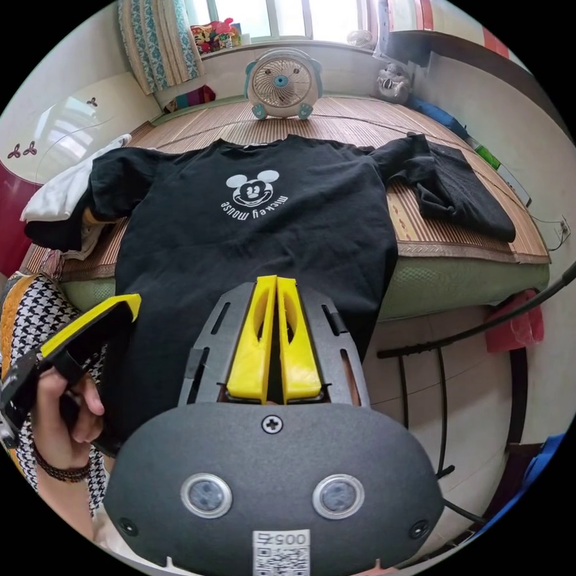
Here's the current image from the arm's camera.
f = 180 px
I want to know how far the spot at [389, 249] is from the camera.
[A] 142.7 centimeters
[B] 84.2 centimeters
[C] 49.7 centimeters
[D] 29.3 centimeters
[D] 29.3 centimeters
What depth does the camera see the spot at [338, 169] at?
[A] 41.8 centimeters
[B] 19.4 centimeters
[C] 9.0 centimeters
[A] 41.8 centimeters
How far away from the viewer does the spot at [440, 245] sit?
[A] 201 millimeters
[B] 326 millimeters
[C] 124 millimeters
[B] 326 millimeters
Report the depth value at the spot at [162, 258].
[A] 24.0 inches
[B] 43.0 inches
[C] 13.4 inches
[C] 13.4 inches
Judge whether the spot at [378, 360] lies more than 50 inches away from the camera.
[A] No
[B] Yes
[A] No
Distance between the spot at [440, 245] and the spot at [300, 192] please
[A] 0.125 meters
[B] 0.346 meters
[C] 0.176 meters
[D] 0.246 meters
[B] 0.346 meters
